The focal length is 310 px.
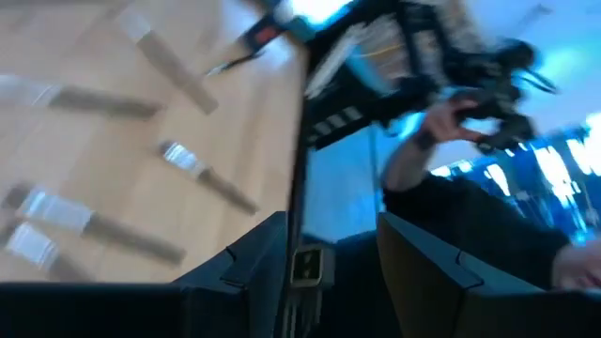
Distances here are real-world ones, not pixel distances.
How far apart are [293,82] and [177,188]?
309 millimetres

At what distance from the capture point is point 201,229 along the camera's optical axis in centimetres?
31.1

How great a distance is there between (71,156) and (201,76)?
182mm

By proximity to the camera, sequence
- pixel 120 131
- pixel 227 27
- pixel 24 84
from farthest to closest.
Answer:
1. pixel 227 27
2. pixel 120 131
3. pixel 24 84

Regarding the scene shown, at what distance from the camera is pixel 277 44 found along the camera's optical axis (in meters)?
0.540

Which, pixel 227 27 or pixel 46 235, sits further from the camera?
pixel 227 27

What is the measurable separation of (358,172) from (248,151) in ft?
6.593

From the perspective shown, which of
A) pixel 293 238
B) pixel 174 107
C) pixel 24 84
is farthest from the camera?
pixel 293 238

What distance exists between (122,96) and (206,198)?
0.129 metres

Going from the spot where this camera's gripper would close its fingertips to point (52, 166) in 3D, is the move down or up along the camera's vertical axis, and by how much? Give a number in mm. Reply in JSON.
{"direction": "up", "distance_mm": 23}

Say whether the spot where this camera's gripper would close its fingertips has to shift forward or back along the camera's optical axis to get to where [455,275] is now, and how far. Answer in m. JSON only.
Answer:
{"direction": "back", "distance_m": 0.047}

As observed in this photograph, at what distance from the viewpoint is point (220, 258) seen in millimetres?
70

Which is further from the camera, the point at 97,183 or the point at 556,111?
the point at 556,111

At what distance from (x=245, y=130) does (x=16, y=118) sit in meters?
0.229

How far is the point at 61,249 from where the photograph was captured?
220 mm

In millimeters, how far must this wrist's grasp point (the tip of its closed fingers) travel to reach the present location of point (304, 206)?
336

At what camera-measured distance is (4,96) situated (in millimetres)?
225

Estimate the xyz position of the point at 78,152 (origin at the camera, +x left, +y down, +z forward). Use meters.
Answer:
(0.186, -0.016, 0.249)

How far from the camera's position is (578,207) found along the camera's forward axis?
97.23 inches

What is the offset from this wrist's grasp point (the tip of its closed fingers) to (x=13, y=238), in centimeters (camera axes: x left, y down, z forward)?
(20.6, 2.6, 9.4)

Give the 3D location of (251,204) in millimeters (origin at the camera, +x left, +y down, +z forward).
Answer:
(64, 39, 373)

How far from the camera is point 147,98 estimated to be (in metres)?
0.314

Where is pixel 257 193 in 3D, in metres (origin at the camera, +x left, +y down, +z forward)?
(0.058, 0.028, 0.386)

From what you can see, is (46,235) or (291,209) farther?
(291,209)

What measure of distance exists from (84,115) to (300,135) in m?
0.302

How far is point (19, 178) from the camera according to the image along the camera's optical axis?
21.6 cm

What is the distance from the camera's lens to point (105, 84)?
0.935 ft
